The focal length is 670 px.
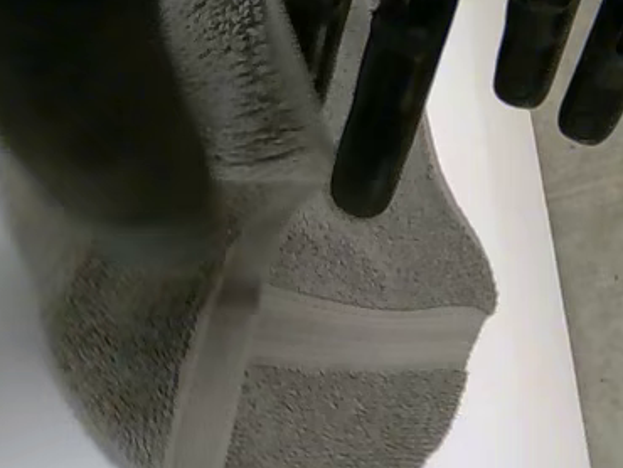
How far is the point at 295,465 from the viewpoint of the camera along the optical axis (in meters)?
0.25

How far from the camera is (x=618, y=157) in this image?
694 millimetres

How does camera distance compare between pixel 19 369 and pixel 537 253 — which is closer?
pixel 19 369

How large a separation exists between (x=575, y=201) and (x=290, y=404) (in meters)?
0.54

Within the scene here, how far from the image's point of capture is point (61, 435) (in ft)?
0.64

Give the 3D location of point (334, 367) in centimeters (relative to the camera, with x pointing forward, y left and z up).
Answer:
(28.4, -1.0, -5.8)

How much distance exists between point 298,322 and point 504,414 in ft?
0.86

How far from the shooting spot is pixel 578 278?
2.232 feet

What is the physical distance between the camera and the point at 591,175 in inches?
27.79

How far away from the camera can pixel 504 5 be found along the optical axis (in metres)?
0.81

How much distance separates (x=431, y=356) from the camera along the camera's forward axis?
321 mm

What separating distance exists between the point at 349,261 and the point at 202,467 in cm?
13.5

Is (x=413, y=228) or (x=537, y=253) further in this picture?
(x=537, y=253)

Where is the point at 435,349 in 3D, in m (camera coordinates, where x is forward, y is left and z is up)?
(0.325, -0.061, -0.057)

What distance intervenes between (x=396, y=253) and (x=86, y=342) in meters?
0.19

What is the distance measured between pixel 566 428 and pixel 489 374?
0.17m

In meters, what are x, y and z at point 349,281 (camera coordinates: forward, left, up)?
(0.315, -0.018, -0.023)

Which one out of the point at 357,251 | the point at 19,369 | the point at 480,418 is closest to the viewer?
the point at 19,369

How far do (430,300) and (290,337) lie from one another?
97 mm

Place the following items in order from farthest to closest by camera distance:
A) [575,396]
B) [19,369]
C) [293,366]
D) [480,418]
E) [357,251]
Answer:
[575,396]
[480,418]
[357,251]
[293,366]
[19,369]

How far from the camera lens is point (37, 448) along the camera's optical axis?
0.19 m

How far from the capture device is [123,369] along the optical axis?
0.670ft

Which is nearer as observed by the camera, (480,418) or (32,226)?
(32,226)
